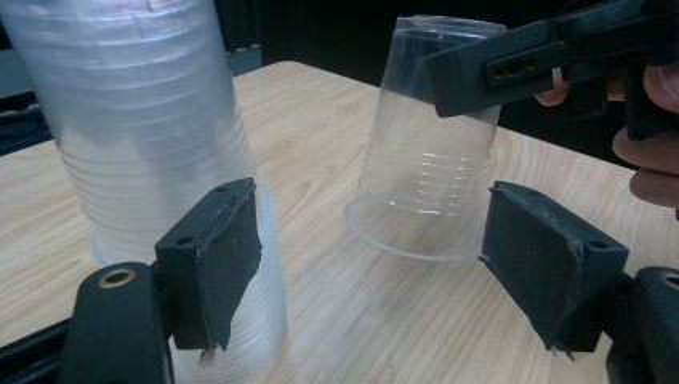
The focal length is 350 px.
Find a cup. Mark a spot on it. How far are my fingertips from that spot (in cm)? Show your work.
Where the fingertips would meet: pixel (369, 215), depth ~ 11.4 cm
Cup: pixel (393, 213), depth ~ 15.3 cm
Ahead = object depth - fingertip depth = 15.3 - 11.4 = 3.9 cm
Right of the fingertips ~ 1.4 cm
Down from the fingertips ~ 0.2 cm
Total distance = sqrt(ahead**2 + right**2 + down**2) = sqrt(3.9**2 + 1.4**2 + 0.2**2) = 4.1 cm
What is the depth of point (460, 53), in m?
0.12
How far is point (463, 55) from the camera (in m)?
0.12
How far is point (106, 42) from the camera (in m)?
0.08
